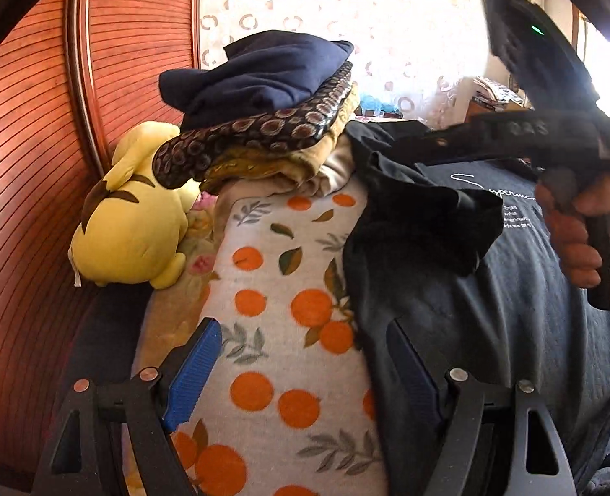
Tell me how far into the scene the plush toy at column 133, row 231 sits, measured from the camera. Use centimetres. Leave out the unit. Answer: 33.0
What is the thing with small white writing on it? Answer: It is a dark T-shirt.
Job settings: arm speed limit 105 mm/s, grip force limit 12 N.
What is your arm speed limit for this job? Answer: 105 mm/s
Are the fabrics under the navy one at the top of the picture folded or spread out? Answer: They are folded and stacked in a pile.
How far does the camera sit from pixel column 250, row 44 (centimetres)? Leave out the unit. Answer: 23.4
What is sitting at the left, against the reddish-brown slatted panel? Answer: A yellow plush toy
